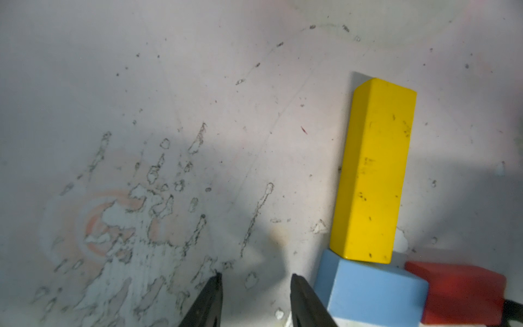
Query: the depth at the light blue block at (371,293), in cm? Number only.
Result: 9.7
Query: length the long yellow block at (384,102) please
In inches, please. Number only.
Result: 3.5
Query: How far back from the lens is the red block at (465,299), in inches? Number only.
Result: 4.1
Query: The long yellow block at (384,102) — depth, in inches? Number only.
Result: 3.8
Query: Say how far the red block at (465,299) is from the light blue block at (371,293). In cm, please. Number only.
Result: 5.9
